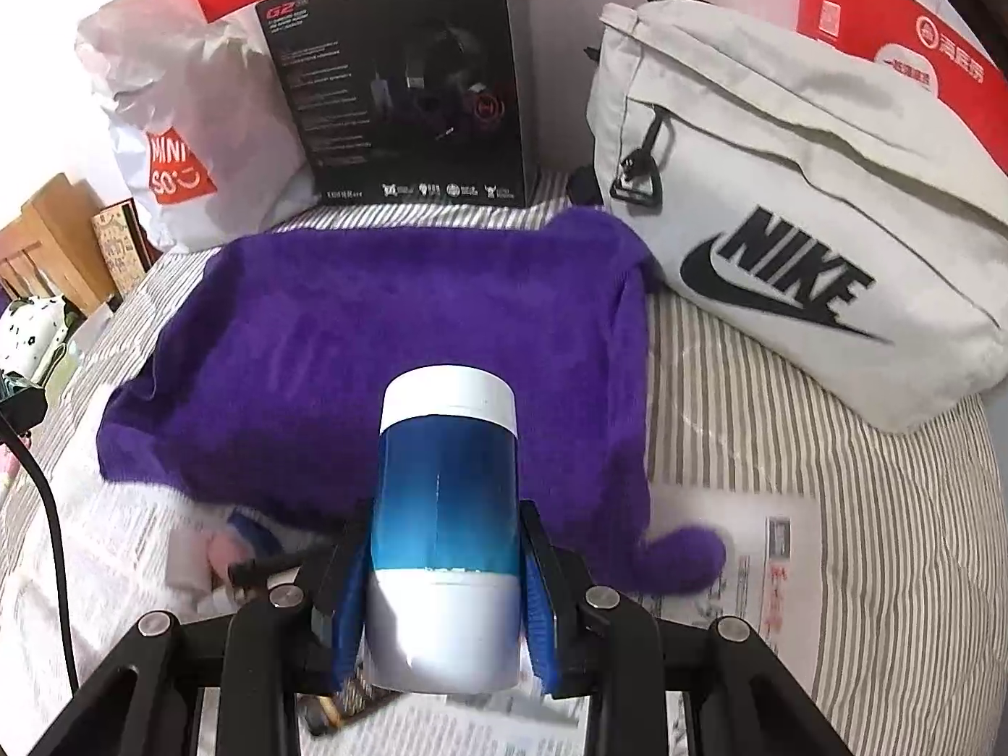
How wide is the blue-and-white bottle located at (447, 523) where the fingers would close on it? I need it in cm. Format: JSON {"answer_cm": 3.3}
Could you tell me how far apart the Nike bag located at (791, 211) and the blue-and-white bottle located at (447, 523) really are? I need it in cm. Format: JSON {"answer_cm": 24.1}
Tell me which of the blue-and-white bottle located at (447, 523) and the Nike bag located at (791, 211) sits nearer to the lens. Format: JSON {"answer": "blue-and-white bottle"}
